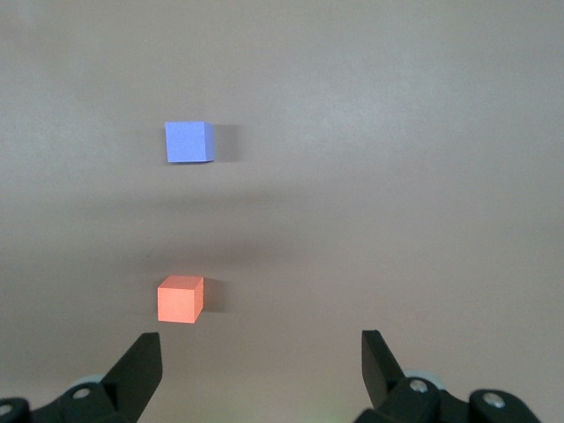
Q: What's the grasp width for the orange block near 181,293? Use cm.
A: About 7.5 cm
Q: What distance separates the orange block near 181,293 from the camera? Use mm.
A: About 563 mm
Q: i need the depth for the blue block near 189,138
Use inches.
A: About 20.2 in
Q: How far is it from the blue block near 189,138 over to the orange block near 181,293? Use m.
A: About 0.251 m
